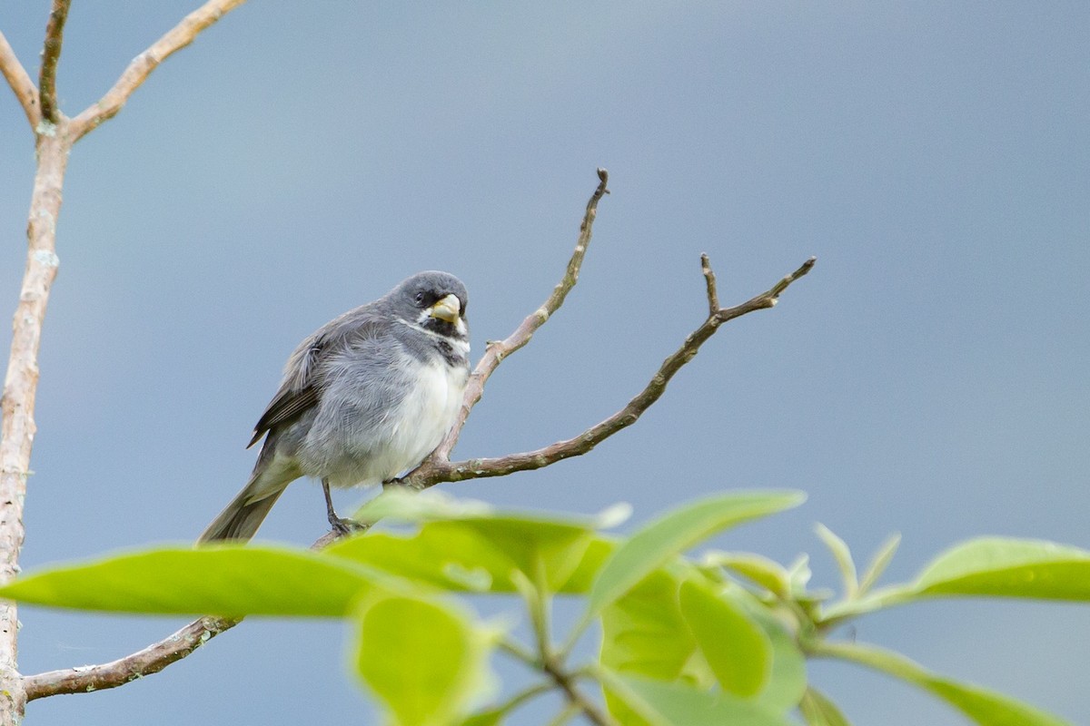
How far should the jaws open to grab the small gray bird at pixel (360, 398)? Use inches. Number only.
2.0
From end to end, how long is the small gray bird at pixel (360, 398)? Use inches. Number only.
4.3
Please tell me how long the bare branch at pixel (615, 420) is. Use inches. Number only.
4.4
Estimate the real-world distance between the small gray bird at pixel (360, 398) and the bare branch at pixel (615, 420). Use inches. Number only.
5.0
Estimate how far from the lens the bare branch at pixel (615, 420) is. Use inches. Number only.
15.2
